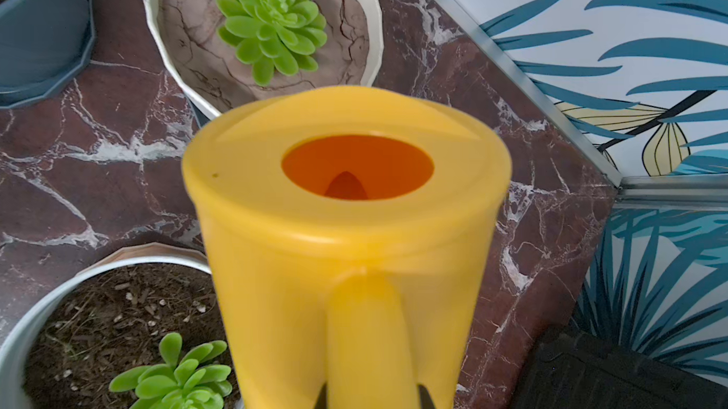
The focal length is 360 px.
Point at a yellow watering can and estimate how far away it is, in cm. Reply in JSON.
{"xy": [379, 285], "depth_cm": 7.2}
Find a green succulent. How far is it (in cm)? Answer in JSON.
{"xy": [274, 24], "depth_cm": 20.9}
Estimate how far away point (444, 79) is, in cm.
41.0
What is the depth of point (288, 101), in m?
0.116
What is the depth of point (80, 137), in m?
0.275
